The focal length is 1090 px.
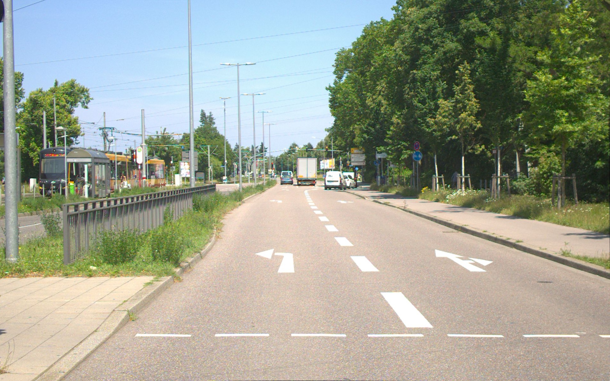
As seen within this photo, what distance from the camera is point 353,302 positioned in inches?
497

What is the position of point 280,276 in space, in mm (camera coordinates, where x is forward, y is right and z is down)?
(15837, -333, 1293)

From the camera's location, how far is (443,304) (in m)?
12.5

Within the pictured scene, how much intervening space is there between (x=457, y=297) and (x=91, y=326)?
4840mm

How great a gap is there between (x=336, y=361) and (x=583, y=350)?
2.17 meters

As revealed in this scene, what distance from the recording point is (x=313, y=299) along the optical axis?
1277cm

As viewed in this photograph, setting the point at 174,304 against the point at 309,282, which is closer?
the point at 174,304

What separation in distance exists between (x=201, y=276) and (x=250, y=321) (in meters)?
4.85

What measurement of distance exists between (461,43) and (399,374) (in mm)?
52217

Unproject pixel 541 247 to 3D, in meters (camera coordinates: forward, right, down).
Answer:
(20.72, 4.54, 1.15)

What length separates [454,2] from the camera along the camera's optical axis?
5972cm

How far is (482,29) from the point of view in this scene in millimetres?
57743

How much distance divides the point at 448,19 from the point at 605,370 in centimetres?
5613

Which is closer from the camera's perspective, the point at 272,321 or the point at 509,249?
the point at 272,321

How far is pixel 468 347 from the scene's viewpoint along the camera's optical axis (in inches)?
368

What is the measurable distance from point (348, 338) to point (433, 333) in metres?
0.85

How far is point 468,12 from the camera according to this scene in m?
62.4

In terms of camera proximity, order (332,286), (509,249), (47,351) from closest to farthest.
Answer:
(47,351), (332,286), (509,249)

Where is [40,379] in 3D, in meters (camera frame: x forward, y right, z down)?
(7.66, -1.85, 1.35)

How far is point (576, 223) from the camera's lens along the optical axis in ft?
90.8

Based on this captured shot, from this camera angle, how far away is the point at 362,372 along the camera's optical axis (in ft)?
26.8

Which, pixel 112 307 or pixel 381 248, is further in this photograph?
pixel 381 248

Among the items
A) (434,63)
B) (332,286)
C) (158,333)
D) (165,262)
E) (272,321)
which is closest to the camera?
(158,333)
